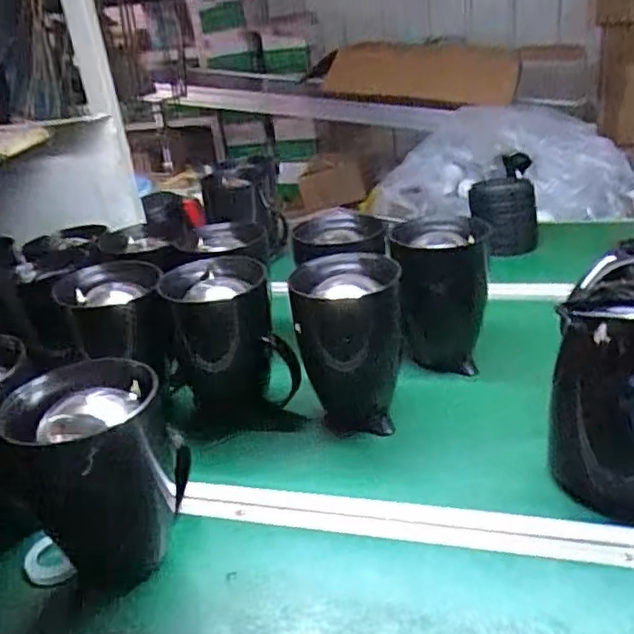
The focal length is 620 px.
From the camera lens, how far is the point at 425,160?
81.29 inches

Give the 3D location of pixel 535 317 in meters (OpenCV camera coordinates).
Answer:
(0.298, 0.001, 0.839)

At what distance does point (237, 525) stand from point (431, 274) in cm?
39.3

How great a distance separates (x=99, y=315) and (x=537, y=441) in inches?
21.03

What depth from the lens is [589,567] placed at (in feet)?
1.785

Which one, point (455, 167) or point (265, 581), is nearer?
point (265, 581)

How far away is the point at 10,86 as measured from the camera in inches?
58.76

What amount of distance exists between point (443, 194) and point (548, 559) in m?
1.551

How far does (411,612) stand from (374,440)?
0.244 meters

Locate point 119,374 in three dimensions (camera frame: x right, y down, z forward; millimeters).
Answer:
(-182, 53, 567)

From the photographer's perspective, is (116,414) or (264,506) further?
(264,506)

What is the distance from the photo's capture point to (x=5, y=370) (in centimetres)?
60.9

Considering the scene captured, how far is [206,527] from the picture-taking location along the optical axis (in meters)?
0.634

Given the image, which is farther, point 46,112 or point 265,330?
point 46,112

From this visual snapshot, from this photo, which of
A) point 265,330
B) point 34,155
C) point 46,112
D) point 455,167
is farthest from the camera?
point 455,167

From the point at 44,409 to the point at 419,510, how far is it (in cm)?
36.7

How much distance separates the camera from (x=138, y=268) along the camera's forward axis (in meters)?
0.826

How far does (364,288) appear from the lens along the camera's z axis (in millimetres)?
682

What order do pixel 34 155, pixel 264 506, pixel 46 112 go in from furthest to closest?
1. pixel 46 112
2. pixel 34 155
3. pixel 264 506

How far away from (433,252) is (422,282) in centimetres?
4.4

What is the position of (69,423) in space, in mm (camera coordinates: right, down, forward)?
(-217, 93, 540)

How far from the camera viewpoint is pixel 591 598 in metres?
0.515

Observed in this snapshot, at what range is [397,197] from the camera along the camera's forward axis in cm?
212.0
